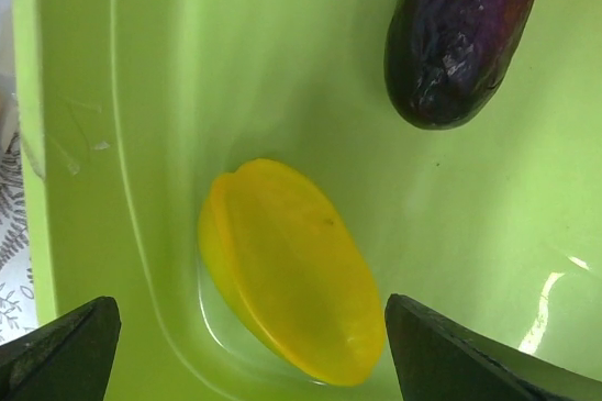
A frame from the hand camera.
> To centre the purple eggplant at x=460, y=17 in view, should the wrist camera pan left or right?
right
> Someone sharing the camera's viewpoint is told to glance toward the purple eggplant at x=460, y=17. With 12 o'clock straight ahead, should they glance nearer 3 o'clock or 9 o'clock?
3 o'clock
